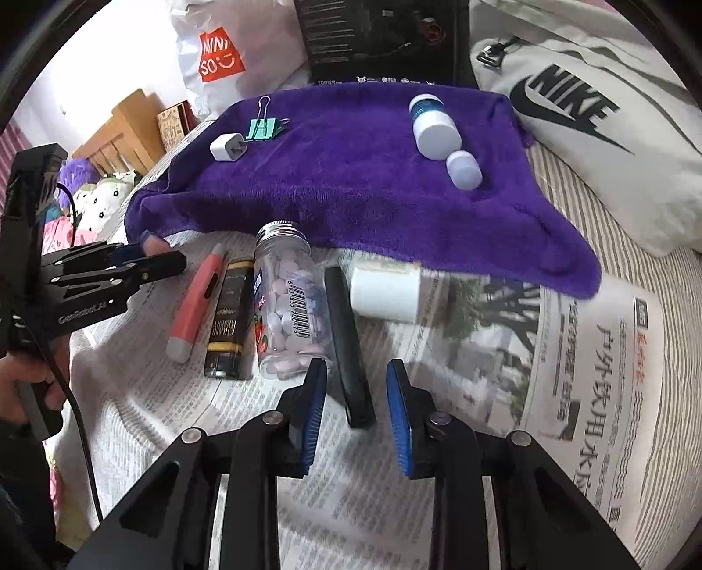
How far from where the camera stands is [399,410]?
82 millimetres

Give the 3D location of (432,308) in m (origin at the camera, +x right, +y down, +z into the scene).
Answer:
(0.040, 0.006, 0.140)

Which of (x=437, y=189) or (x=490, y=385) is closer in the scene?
(x=490, y=385)

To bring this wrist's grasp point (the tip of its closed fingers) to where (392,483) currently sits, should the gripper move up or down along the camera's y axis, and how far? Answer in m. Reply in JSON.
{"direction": "down", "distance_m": 0.048}

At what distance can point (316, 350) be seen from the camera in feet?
0.387

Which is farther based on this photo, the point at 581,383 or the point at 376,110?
the point at 376,110

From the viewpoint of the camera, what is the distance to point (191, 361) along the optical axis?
0.143 meters

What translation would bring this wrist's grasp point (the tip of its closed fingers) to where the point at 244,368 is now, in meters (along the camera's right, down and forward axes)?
(-0.064, 0.003, 0.009)

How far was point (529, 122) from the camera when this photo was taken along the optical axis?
0.190m

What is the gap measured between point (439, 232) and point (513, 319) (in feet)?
0.205

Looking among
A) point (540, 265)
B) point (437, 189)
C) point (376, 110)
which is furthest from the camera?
point (376, 110)

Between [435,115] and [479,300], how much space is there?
150mm

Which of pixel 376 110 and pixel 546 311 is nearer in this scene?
pixel 546 311

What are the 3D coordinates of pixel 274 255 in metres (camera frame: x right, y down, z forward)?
(-0.042, -0.022, 0.133)

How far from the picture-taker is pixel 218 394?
0.431 ft

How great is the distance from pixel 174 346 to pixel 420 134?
22.7 cm

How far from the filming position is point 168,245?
165 mm

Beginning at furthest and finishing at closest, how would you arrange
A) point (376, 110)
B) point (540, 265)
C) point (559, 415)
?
point (376, 110)
point (540, 265)
point (559, 415)

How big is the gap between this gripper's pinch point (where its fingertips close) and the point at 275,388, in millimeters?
45

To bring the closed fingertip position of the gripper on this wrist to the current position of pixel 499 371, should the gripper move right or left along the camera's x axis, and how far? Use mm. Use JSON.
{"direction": "right", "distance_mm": 70}

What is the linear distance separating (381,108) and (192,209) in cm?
22.2

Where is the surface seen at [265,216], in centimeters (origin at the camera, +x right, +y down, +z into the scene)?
(-5.9, -5.3, 16.3)

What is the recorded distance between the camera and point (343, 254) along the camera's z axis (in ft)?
0.539

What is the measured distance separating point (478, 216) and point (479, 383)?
0.273 ft

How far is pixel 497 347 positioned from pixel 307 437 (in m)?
0.103

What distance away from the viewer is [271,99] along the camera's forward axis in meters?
0.263

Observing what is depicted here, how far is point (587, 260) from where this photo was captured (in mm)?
112
